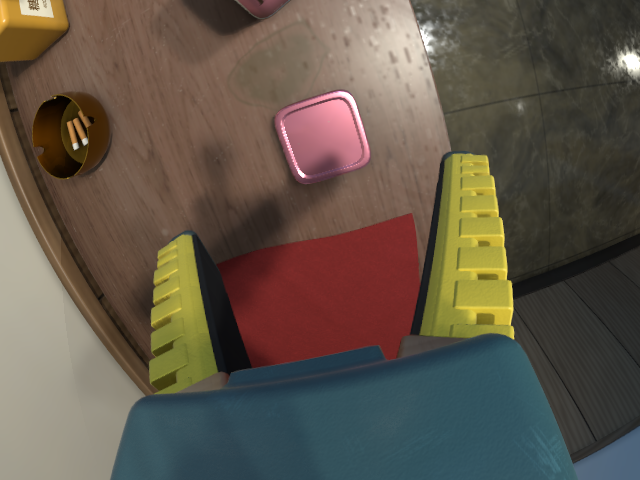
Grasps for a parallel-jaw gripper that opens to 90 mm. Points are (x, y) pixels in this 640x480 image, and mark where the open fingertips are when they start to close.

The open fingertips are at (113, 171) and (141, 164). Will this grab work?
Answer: No

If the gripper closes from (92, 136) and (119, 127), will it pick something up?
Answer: Yes

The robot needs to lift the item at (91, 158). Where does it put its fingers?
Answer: [[88, 123], [117, 100]]

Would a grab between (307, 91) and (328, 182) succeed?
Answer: Yes

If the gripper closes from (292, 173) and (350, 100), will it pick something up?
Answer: No

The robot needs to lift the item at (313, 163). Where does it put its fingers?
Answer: [[278, 150], [369, 122]]

